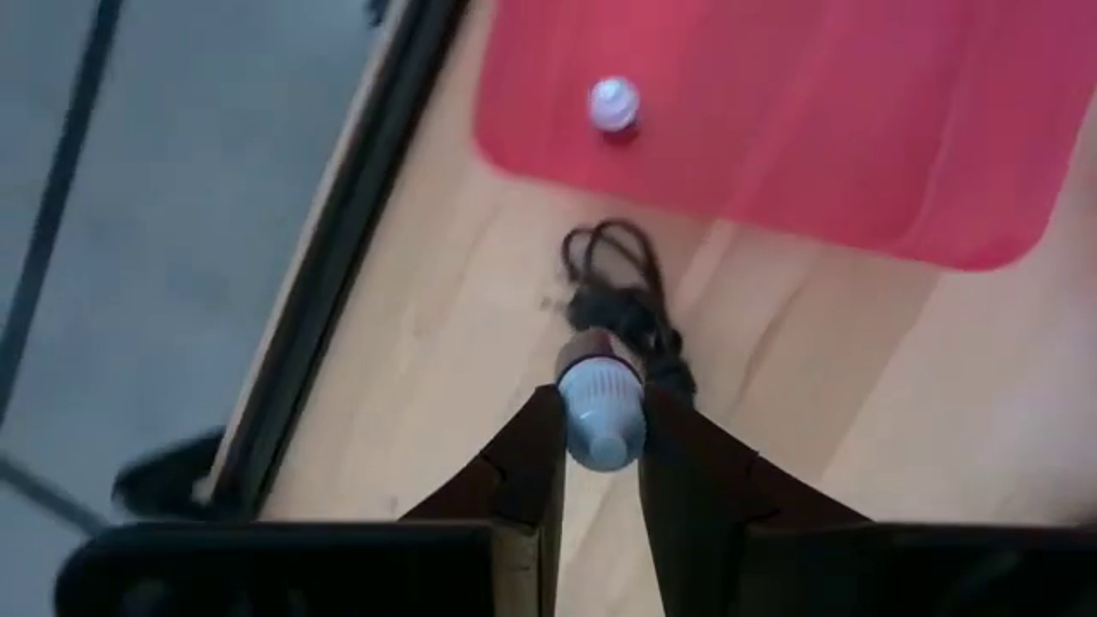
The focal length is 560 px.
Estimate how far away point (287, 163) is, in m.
1.055
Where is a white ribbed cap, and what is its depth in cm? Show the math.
Position in the image: (600, 386)
Edge pixels: (595, 357), (613, 470)
Size in the image = √((613 - 595)² + (470 - 357)²) = 114 px
Real size ≈ 2.1 cm
Distance = focal length × real size / size in the image = 560 × 2.1 / 114 = 10.3 cm
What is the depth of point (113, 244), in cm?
115.2
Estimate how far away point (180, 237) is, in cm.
111.7
